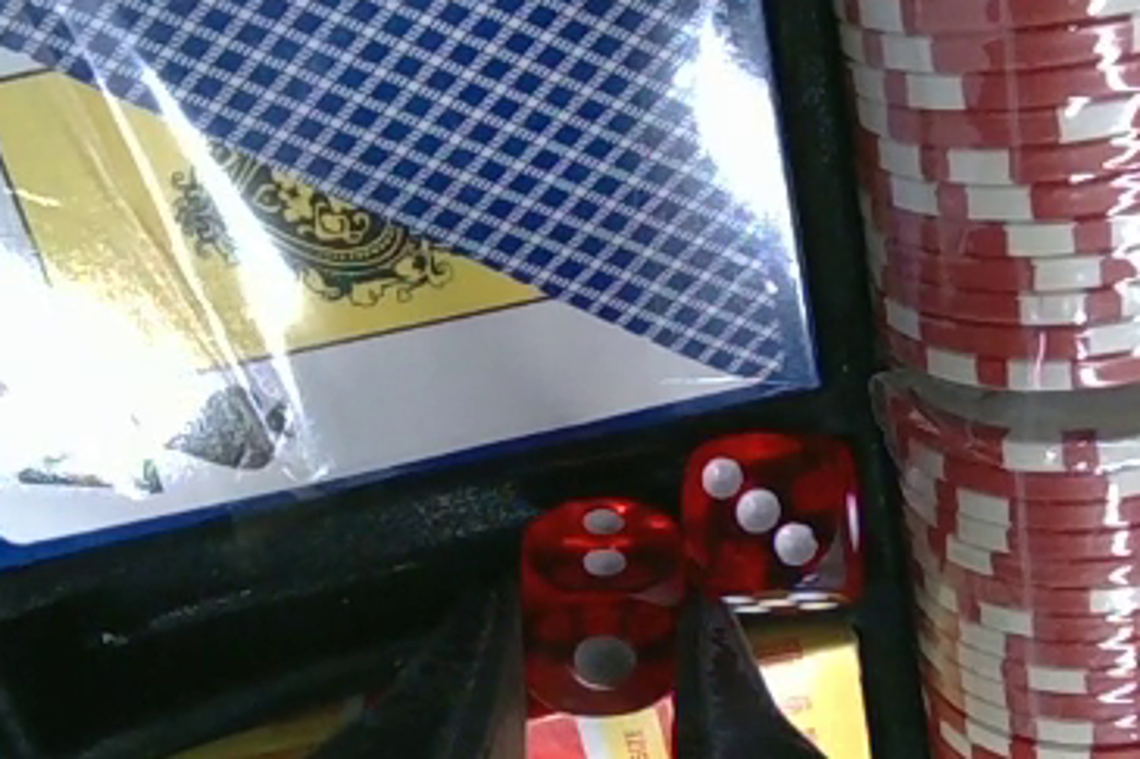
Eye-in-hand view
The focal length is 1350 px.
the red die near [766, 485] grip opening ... 1.9cm
